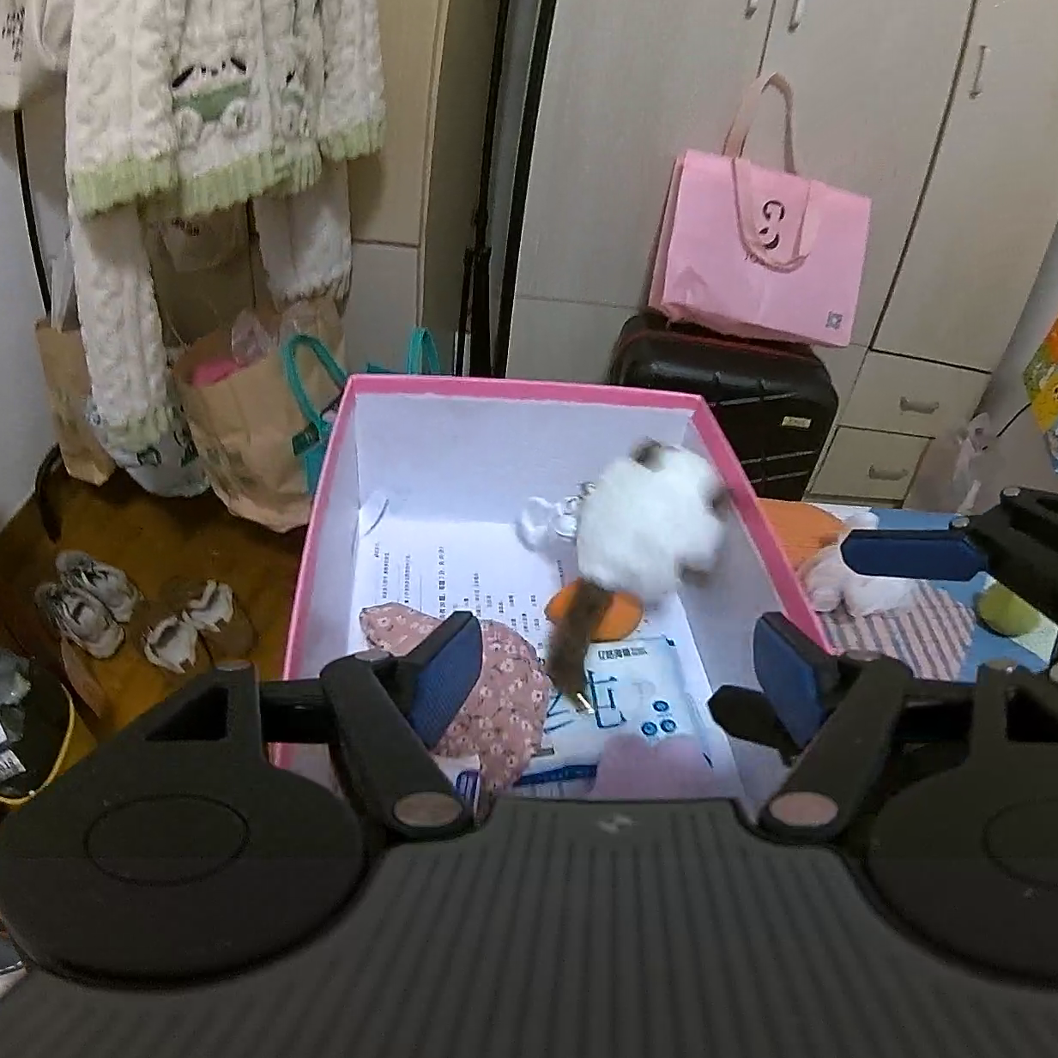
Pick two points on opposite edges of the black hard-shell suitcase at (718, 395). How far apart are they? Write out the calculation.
Real span ≈ 36.3 cm
Edges: (612, 355), (826, 437)
Span in pixels = √((826 - 612)² + (437 - 355)²) = 229 px
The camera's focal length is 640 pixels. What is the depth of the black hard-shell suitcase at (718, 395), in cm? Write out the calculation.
Depth = focal length · real span / span in pixels = 640 · 36.3 / 229 = 101.4 cm
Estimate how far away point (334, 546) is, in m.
0.285
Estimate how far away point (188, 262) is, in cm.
101.1
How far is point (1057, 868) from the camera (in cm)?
4.3
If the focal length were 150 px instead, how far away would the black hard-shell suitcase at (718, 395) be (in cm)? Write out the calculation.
Depth = focal length · real span / span in pixels = 150 · 36.3 / 229 = 23.8 cm
